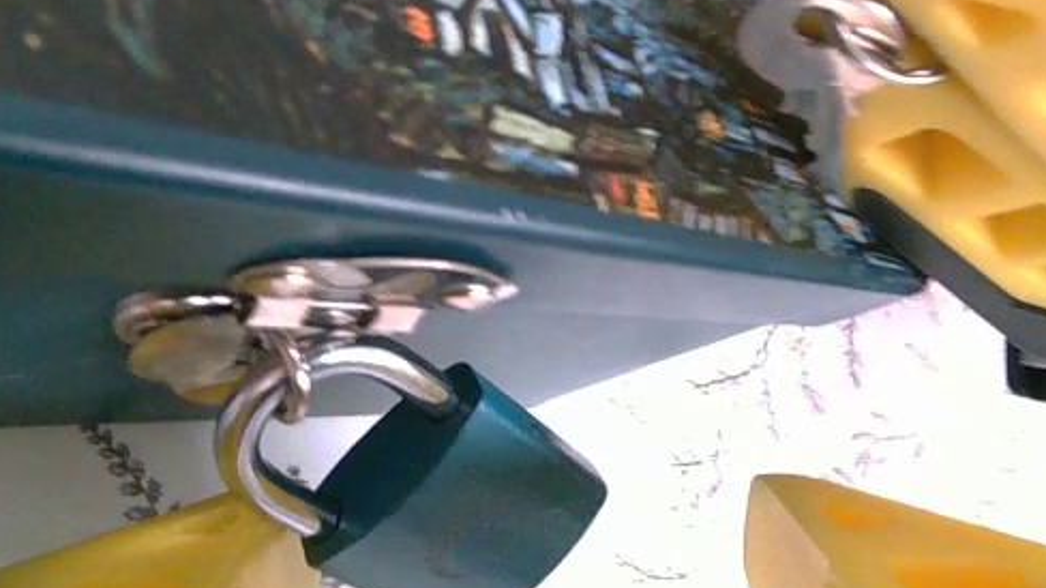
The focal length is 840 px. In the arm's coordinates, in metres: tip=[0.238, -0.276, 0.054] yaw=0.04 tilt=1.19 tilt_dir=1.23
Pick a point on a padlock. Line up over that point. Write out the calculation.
Padlock: at (459, 501)
Where the gripper would land: (533, 513)
Error right in the picture ≈ -0.013 m
Error up in the picture ≈ 0.000 m
Picture right, in the arm's axes = (cos(yaw), sin(yaw)) = (cos(0.04), sin(0.04)) = (0.999, 0.040)
Picture up, in the arm's axes = (-sin(yaw), cos(yaw)) = (-0.040, 0.999)
Move = error right × picture right + error up × picture up = -0.013 × (0.999, 0.040) + 0.000 × (-0.040, 0.999) = (-0.013, -0.001) m
New position = tip + move = (0.238, -0.276) + (-0.013, -0.001) = (0.225, -0.277) m
Length of the move = √((-0.013)² + (-0.001)²) = 0.013 m
Lined up to begin with (within 0.02 m)? 0.013 < 0.02, so yes
